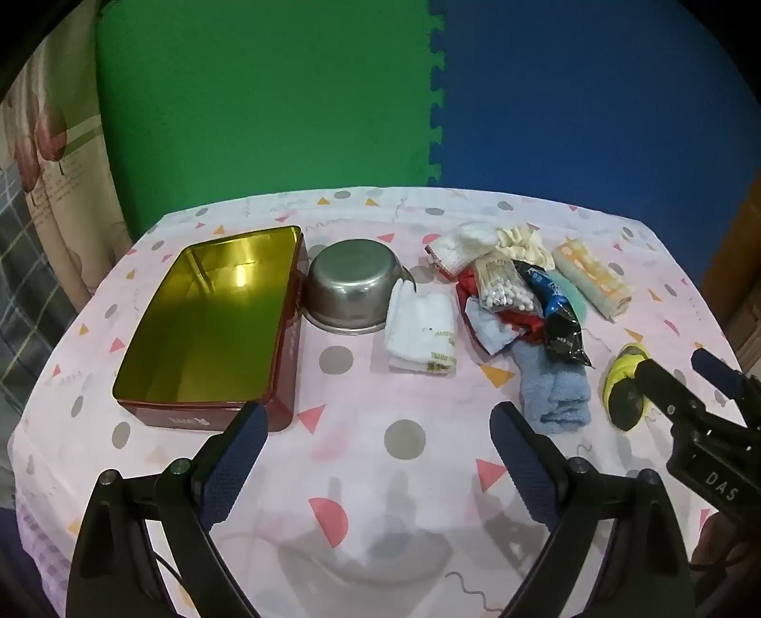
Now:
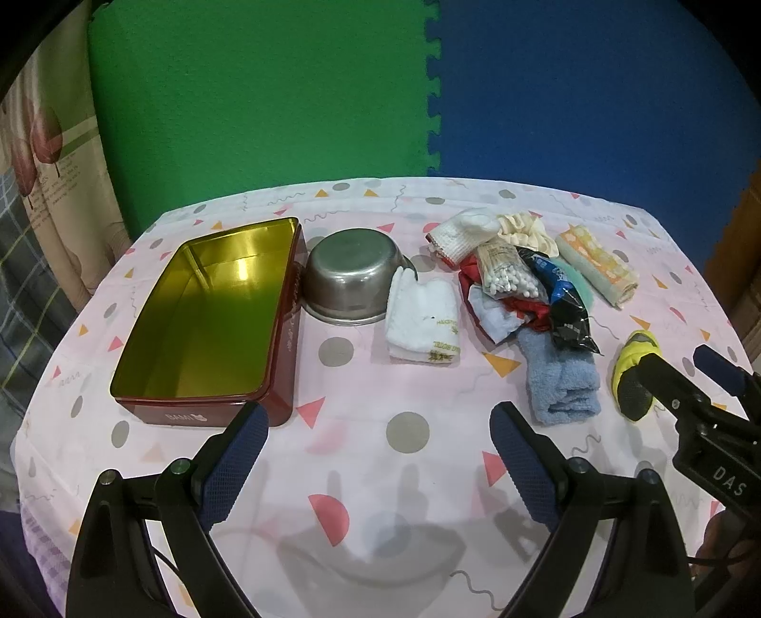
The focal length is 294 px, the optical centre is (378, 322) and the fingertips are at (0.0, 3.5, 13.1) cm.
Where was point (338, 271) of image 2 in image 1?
[339, 281]
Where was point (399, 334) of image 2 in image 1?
[398, 345]
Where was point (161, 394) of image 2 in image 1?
[164, 397]
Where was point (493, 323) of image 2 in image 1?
[489, 335]
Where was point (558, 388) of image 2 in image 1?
[550, 399]
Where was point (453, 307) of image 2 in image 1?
[450, 319]
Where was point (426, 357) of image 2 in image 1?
[424, 367]
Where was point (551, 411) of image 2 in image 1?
[544, 421]
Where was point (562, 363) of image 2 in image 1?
[555, 375]
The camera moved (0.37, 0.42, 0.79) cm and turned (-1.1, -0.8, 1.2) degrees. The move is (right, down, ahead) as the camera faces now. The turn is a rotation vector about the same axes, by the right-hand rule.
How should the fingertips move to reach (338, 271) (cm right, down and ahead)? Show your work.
Match in image 1: (339, 281)
Lens distortion: small
With the camera's turn undone = (339, 281) rotated by (1.1, 0.8, -1.2) degrees = (342, 276)
Shift in y = 276 − 271 = 5 px, too small to triangulate
Depth by eye ≈ 26.9 cm
Right of the camera = (x − centre x) × depth ÷ focal length = (338 − 378) × 26.9 ÷ 294 = -3.7 cm
Down from the camera = (y − centre y) × depth ÷ focal length = (271 − 322) × 26.9 ÷ 294 = -4.7 cm
From the fingertips = (right, down, depth) − fingertips = (-3.7, -4.7, 26.9) − (0.0, 3.5, 13.1) = (-3.7, -8.2, 13.8) cm
Between the fingers? no
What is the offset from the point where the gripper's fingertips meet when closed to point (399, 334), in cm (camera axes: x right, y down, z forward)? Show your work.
Match in image 1: (398, 345)
Lens distortion: small
With the camera's turn undone = (398, 345) rotated by (1.1, 0.8, -1.2) degrees = (403, 339)
Shift in y = 339 − 334 = 5 px, too small to triangulate
Depth by eye ≈ 22.3 cm
Right of the camera = (x − centre x) × depth ÷ focal length = (399 − 378) × 22.3 ÷ 294 = 1.6 cm
Down from the camera = (y − centre y) × depth ÷ focal length = (334 − 322) × 22.3 ÷ 294 = 0.9 cm
From the fingertips = (right, down, depth) − fingertips = (1.6, 0.9, 22.3) − (0.0, 3.5, 13.1) = (1.6, -2.6, 9.2) cm
Between the fingers? no
